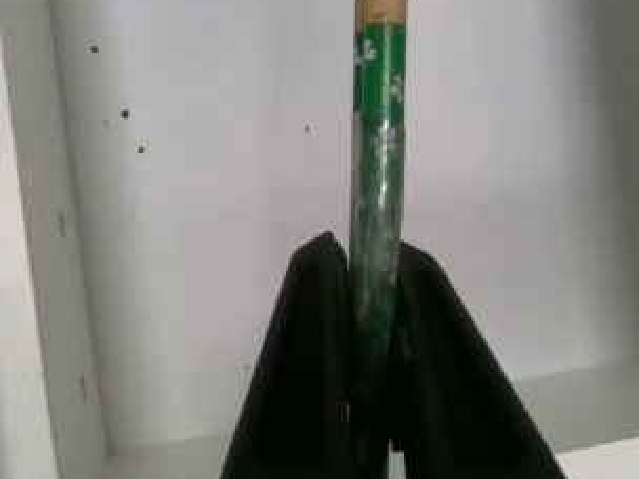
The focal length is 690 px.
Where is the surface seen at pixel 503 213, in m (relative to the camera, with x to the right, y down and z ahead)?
(0.095, -0.013, 0.359)

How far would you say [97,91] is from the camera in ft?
1.053

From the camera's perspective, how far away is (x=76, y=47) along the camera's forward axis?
1.051ft

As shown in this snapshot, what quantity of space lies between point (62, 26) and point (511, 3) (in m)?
0.227

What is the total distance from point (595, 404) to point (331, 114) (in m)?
0.182

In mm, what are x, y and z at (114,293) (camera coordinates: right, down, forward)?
(-95, 25, 313)

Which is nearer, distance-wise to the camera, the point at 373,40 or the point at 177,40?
the point at 373,40

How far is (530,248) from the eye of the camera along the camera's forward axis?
1.179 feet

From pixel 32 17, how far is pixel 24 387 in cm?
14.3

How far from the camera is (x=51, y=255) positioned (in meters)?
0.218

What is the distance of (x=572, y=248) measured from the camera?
1.193 ft

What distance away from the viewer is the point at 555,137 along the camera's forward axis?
36.8 centimetres

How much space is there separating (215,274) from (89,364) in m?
0.079

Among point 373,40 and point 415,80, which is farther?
point 415,80

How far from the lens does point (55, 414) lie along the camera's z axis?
18.1 centimetres

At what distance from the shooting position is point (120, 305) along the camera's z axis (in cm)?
31.3

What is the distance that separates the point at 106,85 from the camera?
322mm

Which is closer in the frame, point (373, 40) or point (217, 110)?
point (373, 40)

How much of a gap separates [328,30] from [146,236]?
0.138 m

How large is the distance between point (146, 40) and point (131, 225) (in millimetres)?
89

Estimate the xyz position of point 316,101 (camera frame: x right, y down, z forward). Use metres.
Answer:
(-0.002, -0.068, 0.345)
